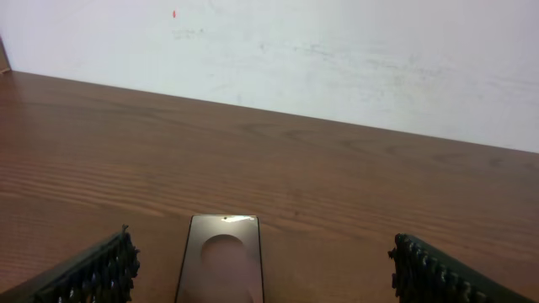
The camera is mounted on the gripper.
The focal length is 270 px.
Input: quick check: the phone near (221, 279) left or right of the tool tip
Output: Left!
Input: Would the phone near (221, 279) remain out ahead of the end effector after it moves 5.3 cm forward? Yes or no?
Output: yes
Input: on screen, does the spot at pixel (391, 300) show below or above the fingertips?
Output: Below
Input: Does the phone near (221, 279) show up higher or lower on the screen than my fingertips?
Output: Lower
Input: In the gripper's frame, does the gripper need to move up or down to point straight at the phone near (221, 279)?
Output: Down
